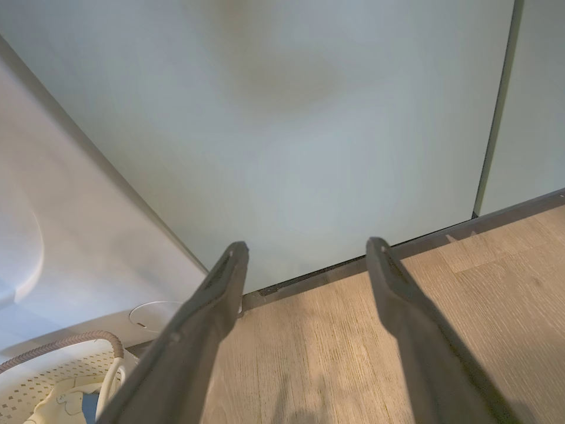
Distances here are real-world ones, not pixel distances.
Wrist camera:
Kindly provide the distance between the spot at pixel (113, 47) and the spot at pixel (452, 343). 28.4 cm.
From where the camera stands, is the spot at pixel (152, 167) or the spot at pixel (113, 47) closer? The spot at pixel (113, 47).
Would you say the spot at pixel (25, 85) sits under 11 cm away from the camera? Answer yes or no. No.
